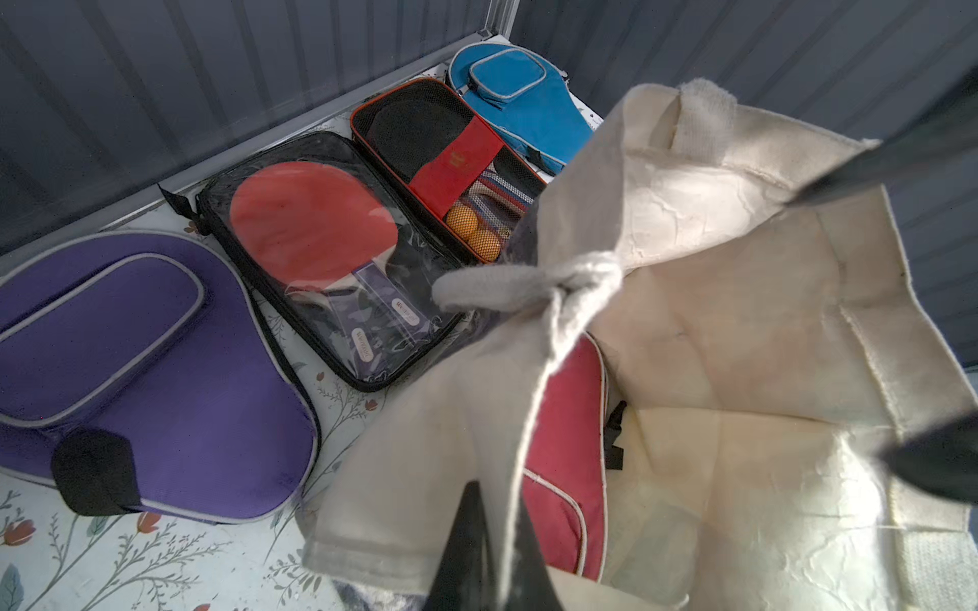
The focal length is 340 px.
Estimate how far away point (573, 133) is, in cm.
53.1
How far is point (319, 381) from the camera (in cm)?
33.3
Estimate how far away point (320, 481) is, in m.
0.30
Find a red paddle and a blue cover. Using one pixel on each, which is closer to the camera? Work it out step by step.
Red paddle: at (310, 221), depth ≈ 36.3 cm
Blue cover: at (511, 85), depth ≈ 52.8 cm
Compare the depths: 36.3 < 52.8
Closer to the camera: red paddle
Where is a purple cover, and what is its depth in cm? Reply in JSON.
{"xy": [215, 421], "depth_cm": 28.4}
